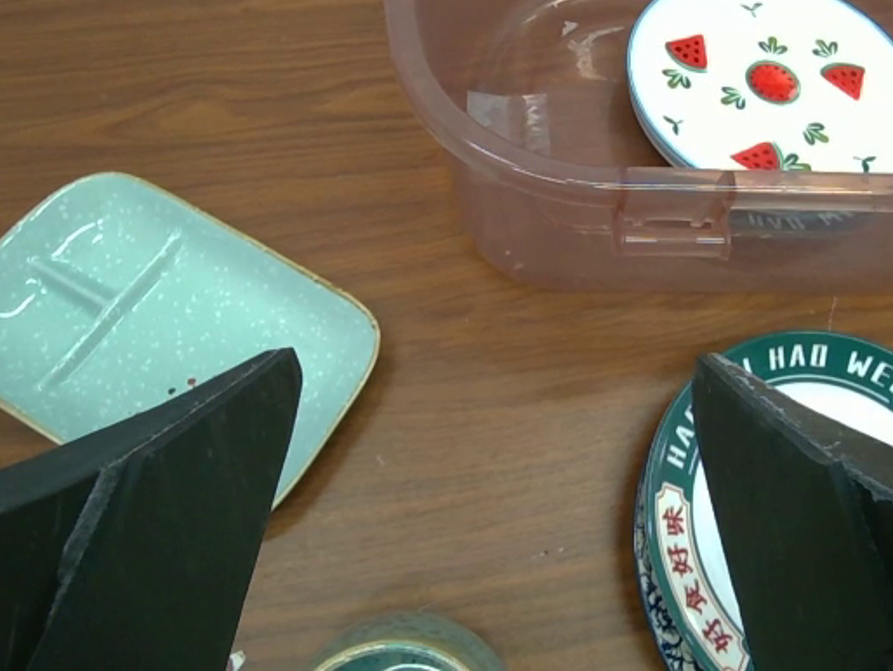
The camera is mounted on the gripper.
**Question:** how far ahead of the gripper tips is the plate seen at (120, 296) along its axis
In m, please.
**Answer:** 0.152

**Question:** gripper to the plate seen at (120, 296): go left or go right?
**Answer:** left

